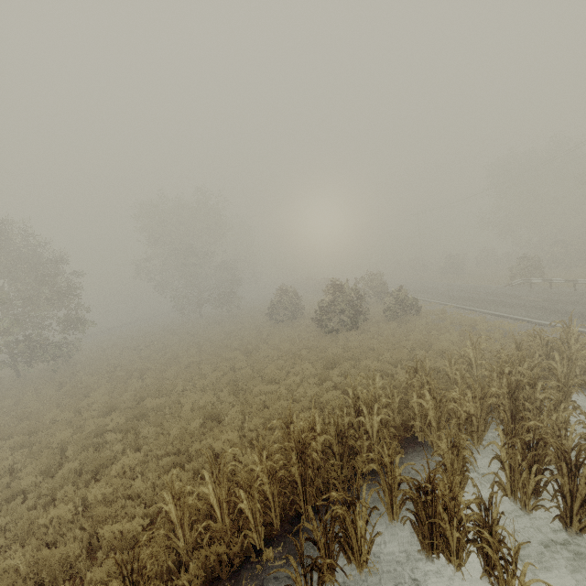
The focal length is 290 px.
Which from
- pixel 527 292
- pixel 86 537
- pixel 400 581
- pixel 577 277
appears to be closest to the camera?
pixel 400 581

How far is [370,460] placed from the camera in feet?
22.6

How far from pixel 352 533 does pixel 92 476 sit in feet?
26.5

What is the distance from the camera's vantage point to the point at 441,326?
660 inches

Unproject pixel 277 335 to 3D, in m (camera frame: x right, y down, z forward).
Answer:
(-1.13, 3.18, 21.86)

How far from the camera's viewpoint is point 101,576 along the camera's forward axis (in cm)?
507

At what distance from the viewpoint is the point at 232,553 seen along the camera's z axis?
498 centimetres

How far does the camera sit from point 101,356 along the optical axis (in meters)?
26.0

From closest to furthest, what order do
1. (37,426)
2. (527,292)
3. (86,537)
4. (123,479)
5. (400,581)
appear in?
1. (400,581)
2. (86,537)
3. (123,479)
4. (37,426)
5. (527,292)

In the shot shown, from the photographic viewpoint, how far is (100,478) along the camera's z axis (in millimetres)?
8406

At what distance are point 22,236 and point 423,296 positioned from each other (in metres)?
34.3

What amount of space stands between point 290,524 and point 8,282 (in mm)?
25250

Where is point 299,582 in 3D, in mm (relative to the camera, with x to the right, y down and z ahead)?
(91, 3850, 3893)

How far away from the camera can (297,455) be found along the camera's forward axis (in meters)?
5.74

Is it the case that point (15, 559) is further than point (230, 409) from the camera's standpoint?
No

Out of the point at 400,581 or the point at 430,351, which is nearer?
the point at 400,581

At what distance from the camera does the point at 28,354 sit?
1950 cm

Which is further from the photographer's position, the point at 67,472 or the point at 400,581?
the point at 67,472

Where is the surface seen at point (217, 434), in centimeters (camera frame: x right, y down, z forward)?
(-226, 424, 877)
